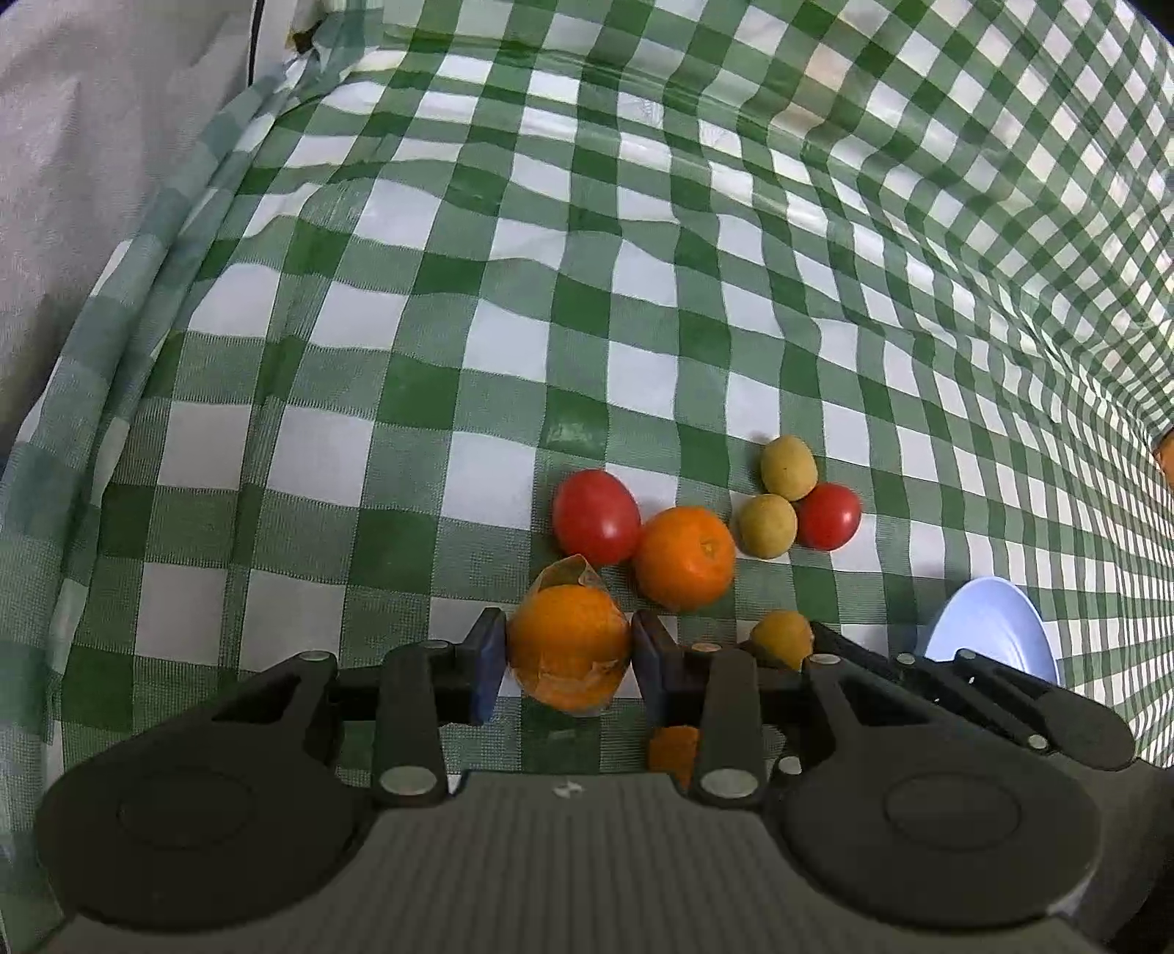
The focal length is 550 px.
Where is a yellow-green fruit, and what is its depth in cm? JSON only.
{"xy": [789, 465], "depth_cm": 22.9}
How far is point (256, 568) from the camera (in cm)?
15.0
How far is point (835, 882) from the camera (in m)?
0.04
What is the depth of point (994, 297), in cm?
40.2
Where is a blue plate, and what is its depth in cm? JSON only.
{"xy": [988, 617], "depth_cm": 24.8}
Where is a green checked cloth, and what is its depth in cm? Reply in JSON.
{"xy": [499, 249], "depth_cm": 22.5}
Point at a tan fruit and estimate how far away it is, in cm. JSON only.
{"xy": [784, 634], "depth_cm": 18.3}
